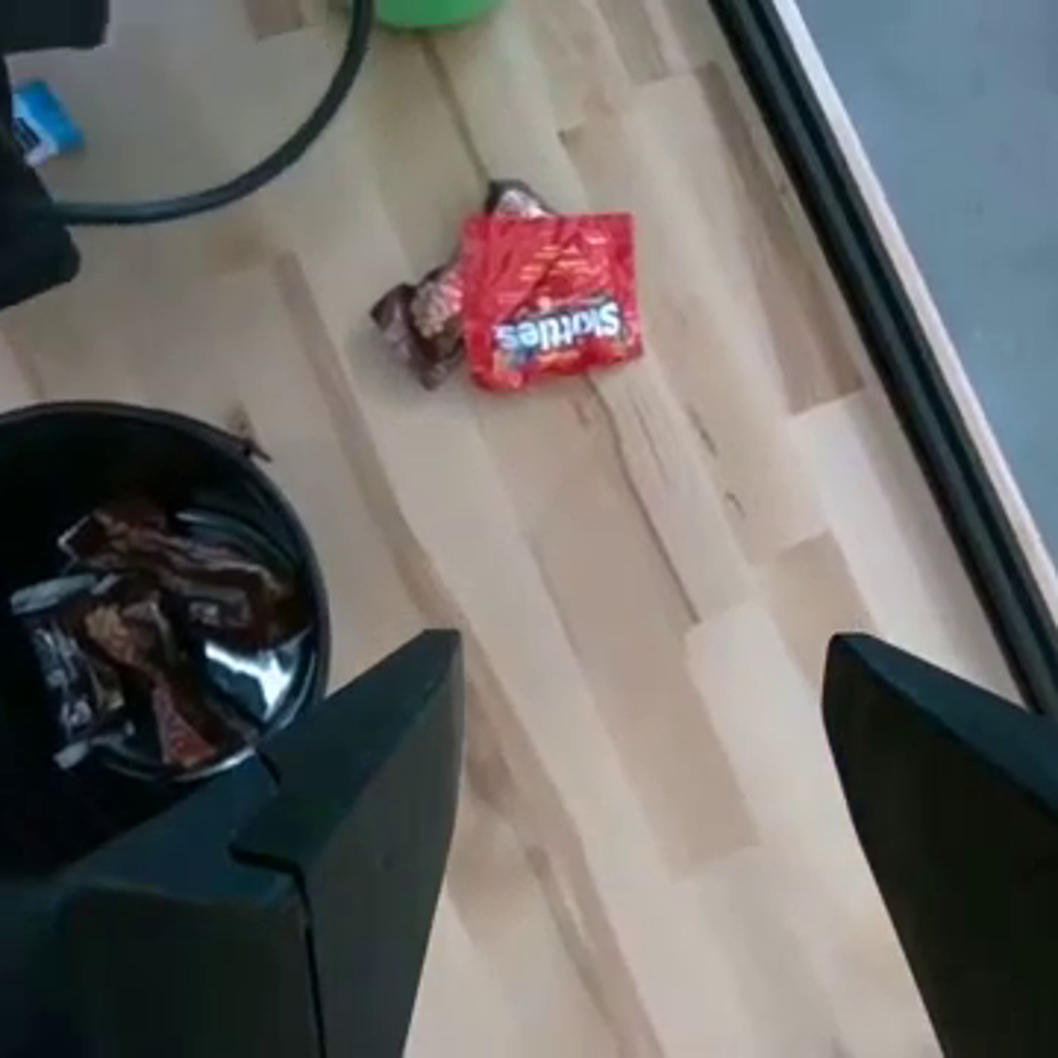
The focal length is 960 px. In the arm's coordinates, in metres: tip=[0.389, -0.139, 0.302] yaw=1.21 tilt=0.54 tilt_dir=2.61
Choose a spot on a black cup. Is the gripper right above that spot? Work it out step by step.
Black cup: pixel (63, 630)
Where the gripper would land: (534, 689)
Error right in the picture ~ -0.182 m
Error up in the picture ~ 0.020 m
Picture right, in the arm's axes = (cos(yaw), sin(yaw)) = (cos(1.21), sin(1.21)) = (0.353, 0.936)
Picture up, in the arm's axes = (-sin(yaw), cos(yaw)) = (-0.936, 0.353)
Move = error right * picture right + error up * picture up = -0.182 * (0.353, 0.936) + 0.020 * (-0.936, 0.353) = (-0.083, -0.163) m
Goal = tip + move = (0.389, -0.139) + (-0.083, -0.163) = (0.306, -0.302) m
Distance to move = sqrt((-0.083)**2 + (-0.163)**2) = 0.183 m
Lined up (within 0.02 m)? 0.183 >= 0.02, so no
